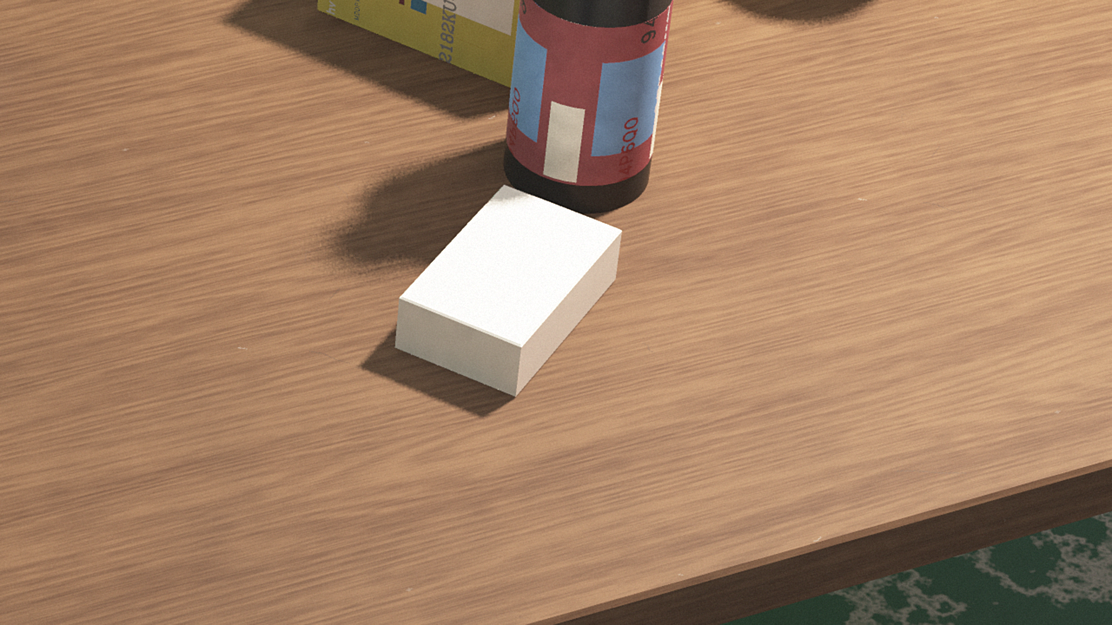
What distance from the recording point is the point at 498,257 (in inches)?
57.77

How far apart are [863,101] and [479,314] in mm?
266

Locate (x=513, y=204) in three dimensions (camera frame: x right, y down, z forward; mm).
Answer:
(-17, -44, 1495)

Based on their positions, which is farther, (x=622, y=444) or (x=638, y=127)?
(x=638, y=127)

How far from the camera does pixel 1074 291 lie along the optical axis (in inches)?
60.22

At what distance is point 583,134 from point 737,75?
0.455 ft

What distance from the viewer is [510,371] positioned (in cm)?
143.6

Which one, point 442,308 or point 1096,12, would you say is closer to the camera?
point 442,308

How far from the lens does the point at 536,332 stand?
1436 millimetres

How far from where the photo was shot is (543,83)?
1505 mm

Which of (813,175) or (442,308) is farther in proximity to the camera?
(813,175)

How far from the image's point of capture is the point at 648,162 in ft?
5.08

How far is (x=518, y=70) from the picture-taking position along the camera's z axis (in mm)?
1518

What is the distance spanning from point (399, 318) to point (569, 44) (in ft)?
0.45

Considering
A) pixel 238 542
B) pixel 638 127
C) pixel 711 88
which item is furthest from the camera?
pixel 711 88

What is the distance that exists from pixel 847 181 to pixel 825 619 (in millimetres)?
900

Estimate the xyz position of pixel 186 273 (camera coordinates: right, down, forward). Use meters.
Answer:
(-0.151, -0.016, 1.484)

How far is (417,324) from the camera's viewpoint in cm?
144.6

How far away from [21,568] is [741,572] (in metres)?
0.27

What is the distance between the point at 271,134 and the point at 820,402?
0.28m

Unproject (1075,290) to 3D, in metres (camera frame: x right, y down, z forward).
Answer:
(0.218, -0.009, 1.530)

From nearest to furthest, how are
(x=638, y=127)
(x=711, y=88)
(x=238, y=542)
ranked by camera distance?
(x=238, y=542) < (x=638, y=127) < (x=711, y=88)

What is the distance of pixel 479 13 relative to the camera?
1.59m
